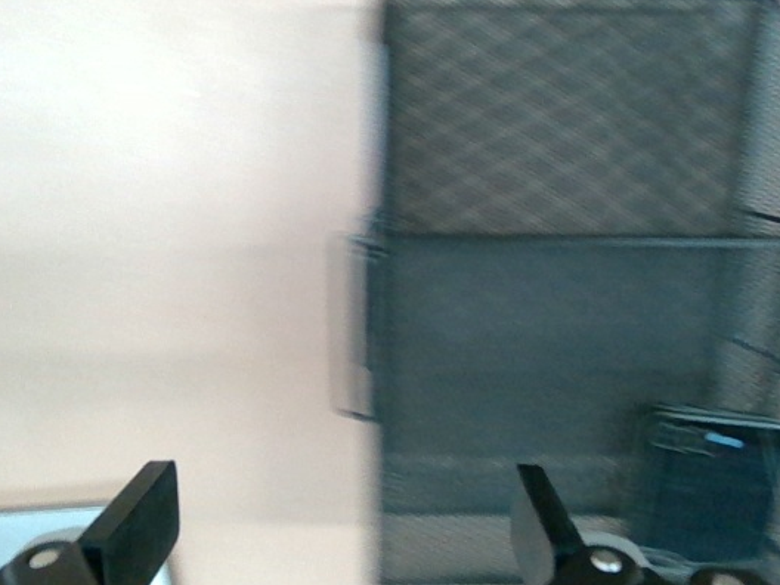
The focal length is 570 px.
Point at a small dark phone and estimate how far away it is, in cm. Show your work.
Pixel: (711, 494)
Opposite edges: (637, 465), (775, 501)
Size in pixels = √((775 − 637)² + (501 − 465)²) = 143 px
Actual size ≈ 6.8 cm
Depth = focal length × actual size / size in pixels = 570 × 6.8 / 143 = 27.1 cm
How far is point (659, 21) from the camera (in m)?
0.360
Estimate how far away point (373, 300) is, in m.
0.381
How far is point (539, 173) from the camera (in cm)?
38.2
